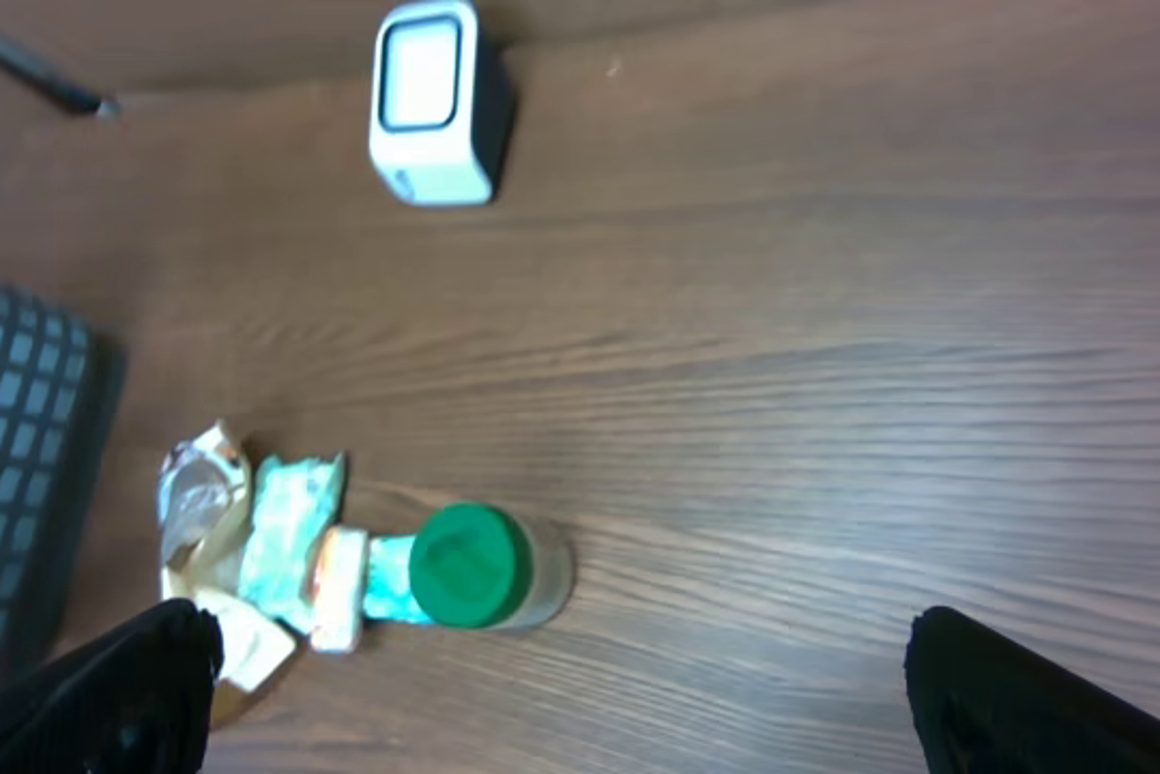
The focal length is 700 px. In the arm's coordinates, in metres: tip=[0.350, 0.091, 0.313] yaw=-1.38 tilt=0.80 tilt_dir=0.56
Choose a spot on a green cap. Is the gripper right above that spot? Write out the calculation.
Green cap: pixel (469, 551)
Going straight down, the gripper lands at: (785, 615)
Error right in the picture ≈ -0.153 m
Error up in the picture ≈ 0.033 m
Picture right, in the arm's axes = (cos(yaw), sin(yaw)) = (cos(-1.38), sin(-1.38)) = (0.190, -0.982)
Picture up, in the arm's axes = (-sin(yaw), cos(yaw)) = (0.982, 0.190)
Move = error right × picture right + error up × picture up = -0.153 × (0.190, -0.982) + 0.033 × (0.982, 0.190) = (0.003, 0.157) m
Target = tip + move = (0.350, 0.091) + (0.003, 0.157) = (0.353, 0.248) m
Length of the move = √(0.003² + 0.157²) = 0.157 m
Lined up (within 0.02 m)? 0.157 ≥ 0.02, so no
